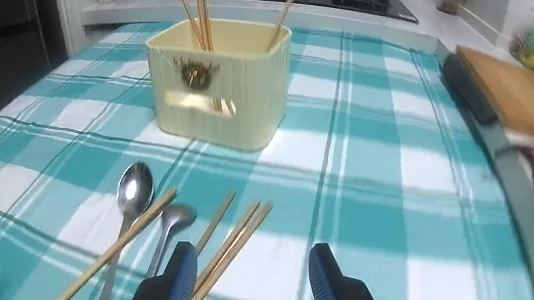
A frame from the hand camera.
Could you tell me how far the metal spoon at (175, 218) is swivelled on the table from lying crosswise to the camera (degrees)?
66

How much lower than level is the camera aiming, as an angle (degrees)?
39

